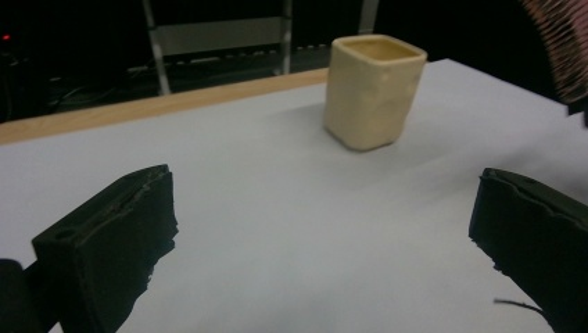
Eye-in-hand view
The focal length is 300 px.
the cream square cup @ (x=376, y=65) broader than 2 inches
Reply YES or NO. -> YES
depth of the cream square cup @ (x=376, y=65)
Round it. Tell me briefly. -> Roughly 11 inches from the viewpoint.
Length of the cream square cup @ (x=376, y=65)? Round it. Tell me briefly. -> Estimated 6 inches.
